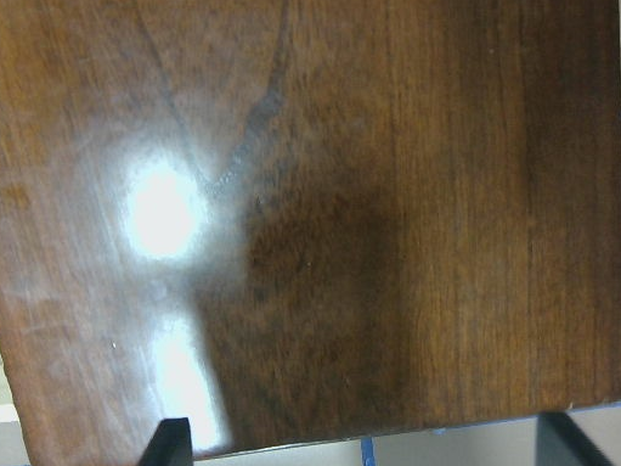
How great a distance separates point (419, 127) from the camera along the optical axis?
0.215 metres

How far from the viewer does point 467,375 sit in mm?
238

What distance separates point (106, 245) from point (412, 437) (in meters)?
0.351

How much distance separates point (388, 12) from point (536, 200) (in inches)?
3.64

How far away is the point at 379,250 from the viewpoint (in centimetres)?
22.5

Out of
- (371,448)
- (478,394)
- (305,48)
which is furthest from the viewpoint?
(371,448)

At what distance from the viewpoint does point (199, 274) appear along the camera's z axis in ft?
0.742

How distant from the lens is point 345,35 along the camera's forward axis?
207mm

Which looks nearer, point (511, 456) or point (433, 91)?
point (433, 91)

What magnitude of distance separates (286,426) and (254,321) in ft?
0.161

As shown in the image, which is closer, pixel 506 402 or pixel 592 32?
pixel 592 32

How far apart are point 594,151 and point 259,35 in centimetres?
13.6

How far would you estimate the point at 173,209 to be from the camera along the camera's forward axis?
0.220m

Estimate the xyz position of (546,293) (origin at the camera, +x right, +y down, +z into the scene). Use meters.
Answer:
(0.097, 0.025, 0.230)

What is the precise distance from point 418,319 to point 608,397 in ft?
0.297

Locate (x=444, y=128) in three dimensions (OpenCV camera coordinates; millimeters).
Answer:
(51, -40, 215)

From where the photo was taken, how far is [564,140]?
217 mm

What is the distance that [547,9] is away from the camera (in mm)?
206

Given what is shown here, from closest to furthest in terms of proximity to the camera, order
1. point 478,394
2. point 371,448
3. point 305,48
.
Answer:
point 305,48 → point 478,394 → point 371,448

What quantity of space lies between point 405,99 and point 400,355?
0.105m

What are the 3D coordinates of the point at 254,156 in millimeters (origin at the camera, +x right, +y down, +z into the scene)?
(-21, -29, 216)

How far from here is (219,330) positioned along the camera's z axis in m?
0.232

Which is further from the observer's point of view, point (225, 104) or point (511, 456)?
point (511, 456)
